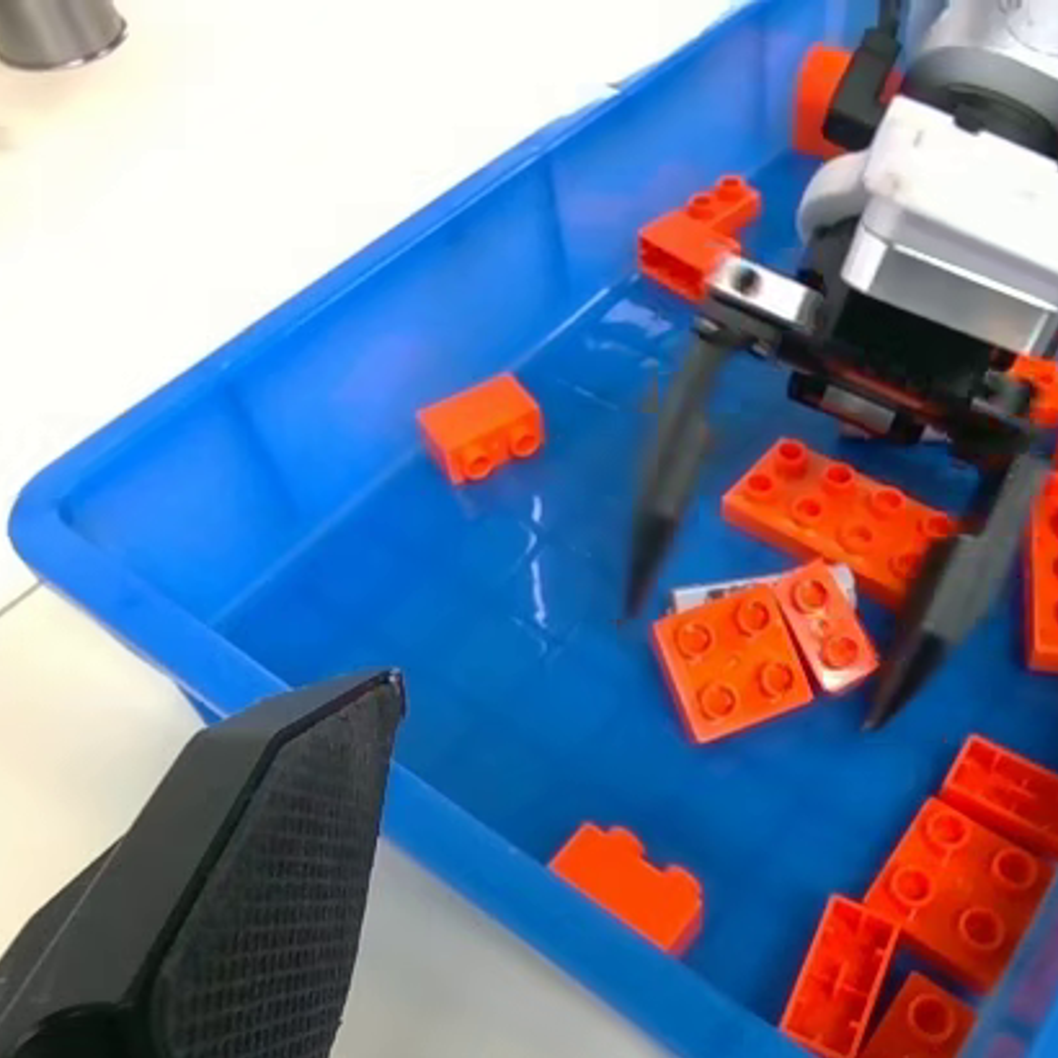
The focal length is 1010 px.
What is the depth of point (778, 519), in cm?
25.9
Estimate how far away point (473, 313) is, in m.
0.283
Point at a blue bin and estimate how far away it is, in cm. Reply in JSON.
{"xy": [259, 527], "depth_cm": 25.5}
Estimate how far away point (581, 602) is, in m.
0.256
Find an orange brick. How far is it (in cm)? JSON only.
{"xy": [728, 656], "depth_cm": 22.8}
